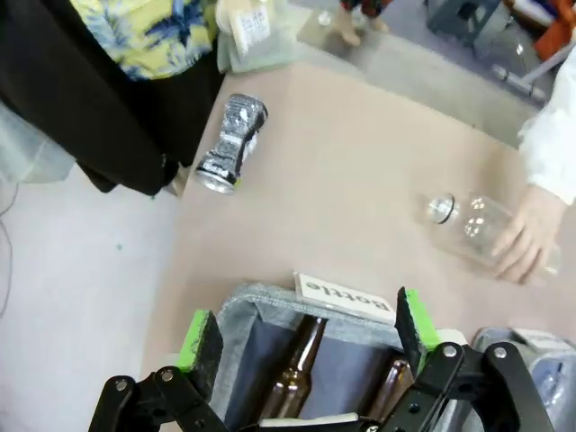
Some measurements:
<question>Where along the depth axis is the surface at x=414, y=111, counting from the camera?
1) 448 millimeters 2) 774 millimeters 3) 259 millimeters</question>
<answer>1)</answer>
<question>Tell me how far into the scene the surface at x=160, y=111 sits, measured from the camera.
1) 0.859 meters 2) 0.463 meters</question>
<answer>2)</answer>
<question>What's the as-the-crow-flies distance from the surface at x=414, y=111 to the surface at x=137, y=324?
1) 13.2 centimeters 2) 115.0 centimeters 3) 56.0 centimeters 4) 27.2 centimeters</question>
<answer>2)</answer>
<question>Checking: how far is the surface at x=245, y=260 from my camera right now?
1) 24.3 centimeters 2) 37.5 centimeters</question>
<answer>2)</answer>
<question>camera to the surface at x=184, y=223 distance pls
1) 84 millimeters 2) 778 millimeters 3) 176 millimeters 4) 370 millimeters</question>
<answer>4)</answer>
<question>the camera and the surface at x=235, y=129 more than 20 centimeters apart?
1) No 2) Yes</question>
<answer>2)</answer>
